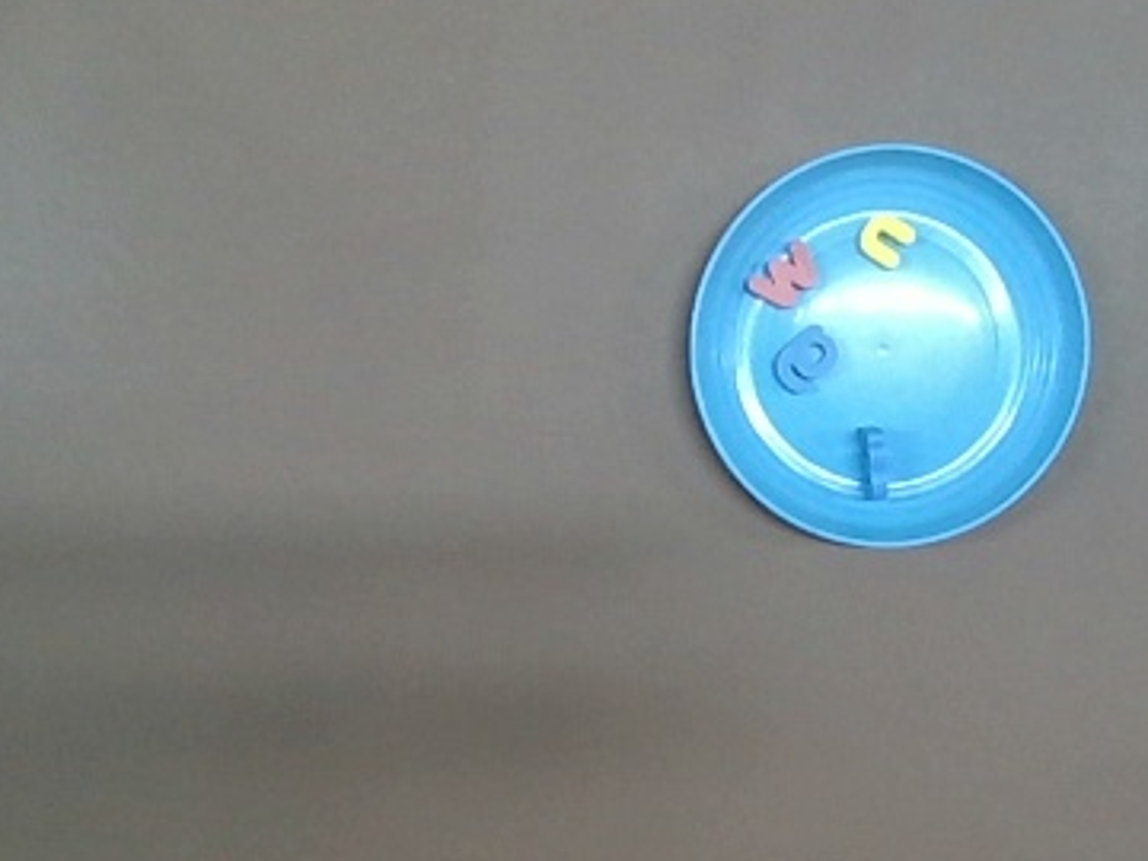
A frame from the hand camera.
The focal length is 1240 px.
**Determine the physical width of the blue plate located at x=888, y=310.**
approx. 19.7cm

